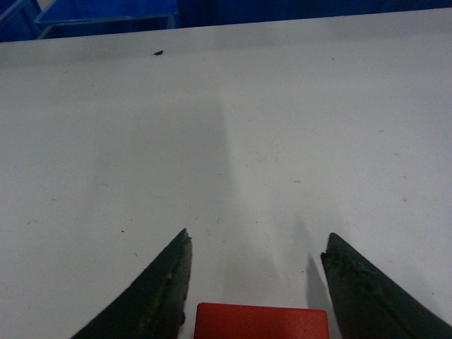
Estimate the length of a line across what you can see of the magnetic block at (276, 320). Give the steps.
True size ≈ 3.8 cm
Edge pixels: (196, 320), (328, 320)
Size in pixels = 328 - 196 = 132 px
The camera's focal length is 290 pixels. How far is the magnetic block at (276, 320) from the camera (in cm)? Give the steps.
Distance = focal length * true size / size in pixels = 290 * 3.8 / 132 = 8.3 cm
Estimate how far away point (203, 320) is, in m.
0.085
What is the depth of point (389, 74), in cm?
18.4
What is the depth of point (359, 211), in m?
0.128
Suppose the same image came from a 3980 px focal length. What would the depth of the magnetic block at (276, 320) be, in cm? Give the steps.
Distance = focal length * true size / size in pixels = 3980 * 3.8 / 132 = 114.6 cm
